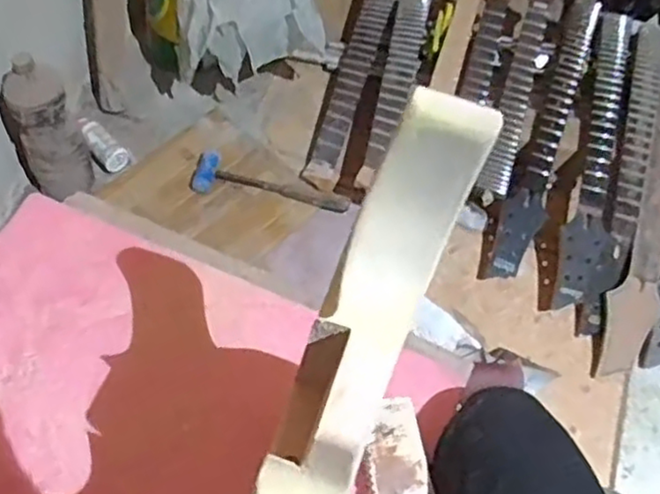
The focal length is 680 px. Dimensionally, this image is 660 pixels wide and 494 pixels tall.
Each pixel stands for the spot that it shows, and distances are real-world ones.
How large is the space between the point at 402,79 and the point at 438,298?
43.1 centimetres

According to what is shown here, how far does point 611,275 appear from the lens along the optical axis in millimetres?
1201

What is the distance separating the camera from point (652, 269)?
1.210 metres

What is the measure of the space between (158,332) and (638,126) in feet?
3.380

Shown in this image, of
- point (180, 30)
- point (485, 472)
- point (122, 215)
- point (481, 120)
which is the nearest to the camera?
point (481, 120)

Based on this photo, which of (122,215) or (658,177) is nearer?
(122,215)

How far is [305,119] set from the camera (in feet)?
4.528

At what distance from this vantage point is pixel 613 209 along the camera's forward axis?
1.247m

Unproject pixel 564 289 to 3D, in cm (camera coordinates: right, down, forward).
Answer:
(38.9, 7.4, 119.2)

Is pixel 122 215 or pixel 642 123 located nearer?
pixel 122 215

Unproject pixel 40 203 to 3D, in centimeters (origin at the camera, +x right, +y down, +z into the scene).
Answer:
(-33.4, -5.0, 75.3)

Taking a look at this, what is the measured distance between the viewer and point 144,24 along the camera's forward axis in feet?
4.562

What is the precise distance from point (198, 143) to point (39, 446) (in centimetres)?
77.6

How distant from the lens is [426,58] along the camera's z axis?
140.9 centimetres

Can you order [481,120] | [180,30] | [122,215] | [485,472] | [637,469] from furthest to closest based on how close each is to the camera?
1. [180,30]
2. [637,469]
3. [122,215]
4. [485,472]
5. [481,120]

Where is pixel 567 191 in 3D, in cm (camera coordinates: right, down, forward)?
(43.0, -9.8, 132.0)

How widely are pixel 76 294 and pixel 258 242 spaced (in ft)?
2.000

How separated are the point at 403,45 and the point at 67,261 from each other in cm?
91.7

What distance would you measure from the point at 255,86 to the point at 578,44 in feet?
2.141

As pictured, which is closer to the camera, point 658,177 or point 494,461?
point 494,461

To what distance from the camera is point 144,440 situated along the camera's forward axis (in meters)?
0.631

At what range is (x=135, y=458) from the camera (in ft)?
2.046

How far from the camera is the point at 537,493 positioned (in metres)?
0.557
